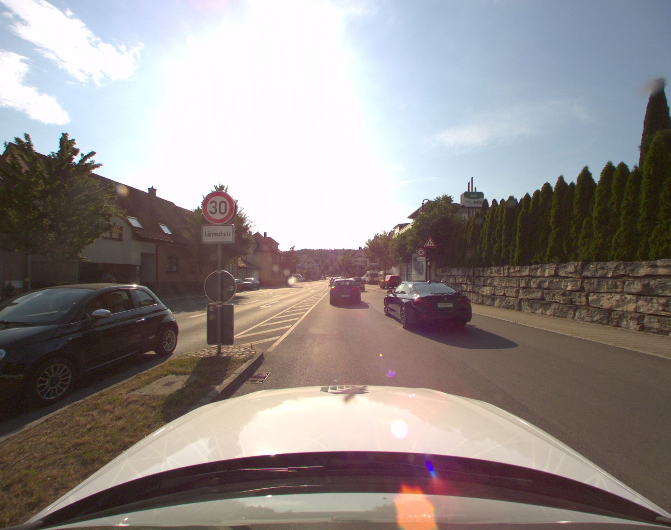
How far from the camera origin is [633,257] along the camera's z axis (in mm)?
8054

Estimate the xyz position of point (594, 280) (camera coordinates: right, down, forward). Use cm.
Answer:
(802, 47, 882)

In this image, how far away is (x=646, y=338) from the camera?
6.28 m

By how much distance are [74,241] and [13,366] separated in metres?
16.9

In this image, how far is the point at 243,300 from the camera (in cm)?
2053

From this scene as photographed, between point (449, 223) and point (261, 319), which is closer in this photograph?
point (261, 319)

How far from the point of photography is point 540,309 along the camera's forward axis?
1050 cm

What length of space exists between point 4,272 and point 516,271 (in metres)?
25.3

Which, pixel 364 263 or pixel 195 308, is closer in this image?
pixel 195 308

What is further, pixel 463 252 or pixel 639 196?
pixel 463 252

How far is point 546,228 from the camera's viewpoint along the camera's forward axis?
11368 mm

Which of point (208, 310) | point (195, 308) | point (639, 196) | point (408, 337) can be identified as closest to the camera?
point (408, 337)

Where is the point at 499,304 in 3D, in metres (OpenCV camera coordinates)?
(7.35, 1.78, 12.76)

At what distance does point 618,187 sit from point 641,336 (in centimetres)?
483

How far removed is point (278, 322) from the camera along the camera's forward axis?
401 inches

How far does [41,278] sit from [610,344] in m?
28.3

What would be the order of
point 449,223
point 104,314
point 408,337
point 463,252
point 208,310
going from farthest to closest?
1. point 449,223
2. point 463,252
3. point 208,310
4. point 408,337
5. point 104,314

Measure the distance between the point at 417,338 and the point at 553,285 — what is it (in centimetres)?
674

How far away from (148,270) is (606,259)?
99.1 ft

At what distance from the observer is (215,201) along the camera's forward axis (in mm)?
5361

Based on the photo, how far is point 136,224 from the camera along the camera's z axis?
25.3 m

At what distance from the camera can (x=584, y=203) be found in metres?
9.95

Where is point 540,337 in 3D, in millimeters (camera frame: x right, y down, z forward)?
(4943, 1722, 6818)
